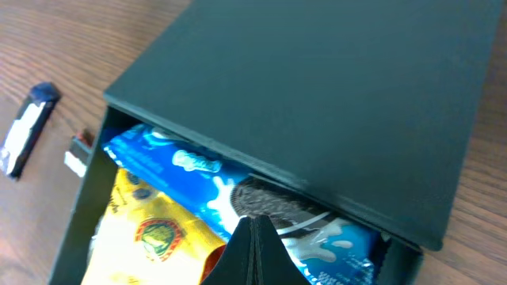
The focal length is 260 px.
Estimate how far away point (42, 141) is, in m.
0.34
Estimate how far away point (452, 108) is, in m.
0.11
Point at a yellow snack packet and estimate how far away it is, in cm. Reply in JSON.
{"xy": [157, 248], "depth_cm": 13.9}
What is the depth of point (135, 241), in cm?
14.4
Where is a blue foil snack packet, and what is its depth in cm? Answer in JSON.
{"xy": [215, 186], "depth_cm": 12.8}
